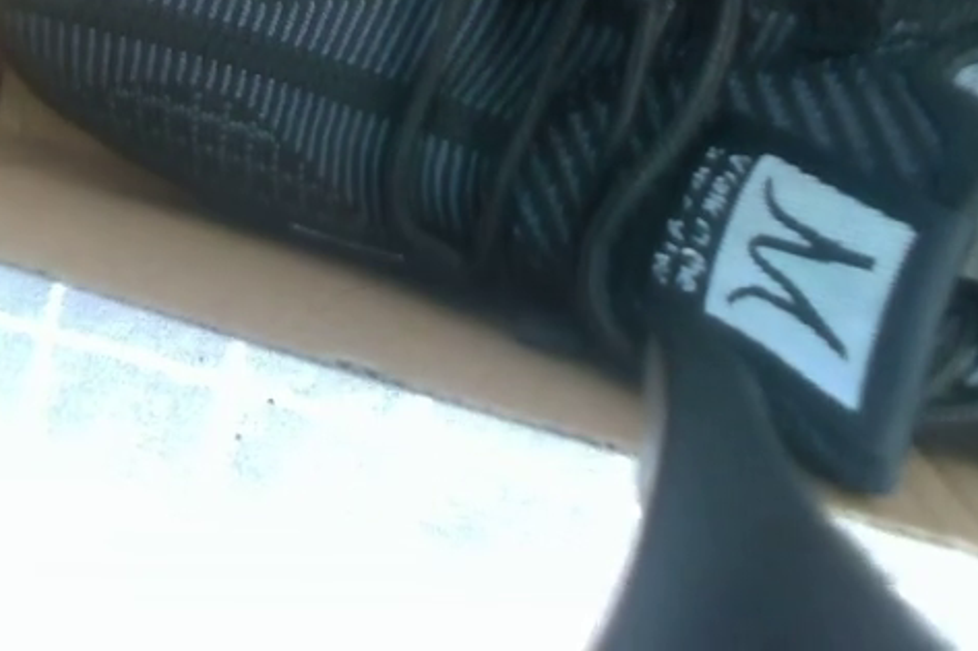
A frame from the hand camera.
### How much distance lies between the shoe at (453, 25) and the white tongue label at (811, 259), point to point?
7.8 centimeters

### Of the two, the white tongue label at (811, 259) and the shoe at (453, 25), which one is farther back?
the shoe

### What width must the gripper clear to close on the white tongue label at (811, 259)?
2.5 centimeters

